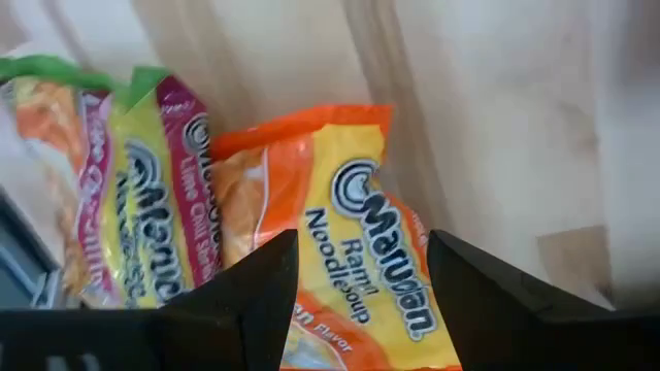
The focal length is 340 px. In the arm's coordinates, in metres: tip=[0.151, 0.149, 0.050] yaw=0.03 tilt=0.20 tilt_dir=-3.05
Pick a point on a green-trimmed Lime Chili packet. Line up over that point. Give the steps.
Green-trimmed Lime Chili packet: pixel (135, 206)
Where the gripper would land: (373, 218)
Offset right in the image ≈ -0.090 m
Offset up in the image ≈ 0.004 m
Image right, in the arm's axes = (cos(yaw), sin(yaw)) = (cos(0.03), sin(0.03)) = (1.000, 0.030)
Image up, in the arm's axes = (-sin(yaw), cos(yaw)) = (-0.030, 1.000)
Move = offset right * image right + offset up * image up = -0.090 * (1.000, 0.030) + 0.004 * (-0.030, 1.000) = (-0.090, 0.001) m
Target = tip + move = (0.151, 0.149) + (-0.090, 0.001) = (0.061, 0.150) m
Distance to move = sqrt((-0.090)^2 + 0.001^2) = 0.090 m
Lined up before moving (within 0.02 m)? 0.090 >= 0.02, so no
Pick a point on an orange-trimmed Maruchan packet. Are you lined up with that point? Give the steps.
Orange-trimmed Maruchan packet: pixel (351, 257)
Where the gripper would land: (373, 218)
Offset right in the image ≈ -0.008 m
Offset up in the image ≈ -0.018 m
Image right, in the arm's axes = (cos(yaw), sin(yaw)) = (cos(0.03), sin(0.03)) = (1.000, 0.030)
Image up, in the arm's axes = (-sin(yaw), cos(yaw)) = (-0.030, 1.000)
Move = offset right * image right + offset up * image up = -0.008 * (1.000, 0.030) + (-0.018) * (-0.030, 1.000) = (-0.007, -0.018) m
Target = tip + move = (0.151, 0.149) + (-0.007, -0.018) = (0.144, 0.131) m
Distance to move = sqrt((-0.007)^2 + (-0.018)^2) = 0.019 m
Lined up (within 0.02 m)? 0.019 < 0.02, so yes
